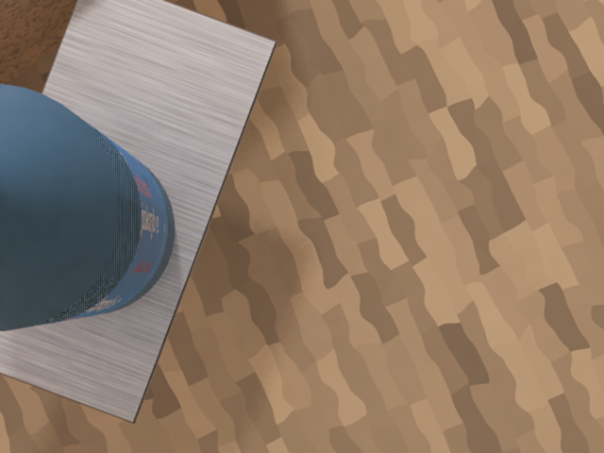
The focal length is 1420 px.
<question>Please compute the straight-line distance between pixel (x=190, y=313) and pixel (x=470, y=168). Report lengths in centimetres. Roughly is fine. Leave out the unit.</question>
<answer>20</answer>
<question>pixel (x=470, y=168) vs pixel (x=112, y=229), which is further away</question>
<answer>pixel (x=470, y=168)</answer>
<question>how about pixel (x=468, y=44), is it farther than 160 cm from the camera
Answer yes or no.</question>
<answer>no</answer>
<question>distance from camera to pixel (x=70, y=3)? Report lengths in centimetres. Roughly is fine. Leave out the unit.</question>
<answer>83</answer>
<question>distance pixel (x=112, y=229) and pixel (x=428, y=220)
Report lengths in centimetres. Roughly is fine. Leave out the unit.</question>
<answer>42</answer>
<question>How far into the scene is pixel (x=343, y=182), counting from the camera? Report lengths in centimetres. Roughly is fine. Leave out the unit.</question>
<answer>90</answer>
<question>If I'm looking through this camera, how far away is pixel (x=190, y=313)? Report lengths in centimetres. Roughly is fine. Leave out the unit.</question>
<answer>90</answer>
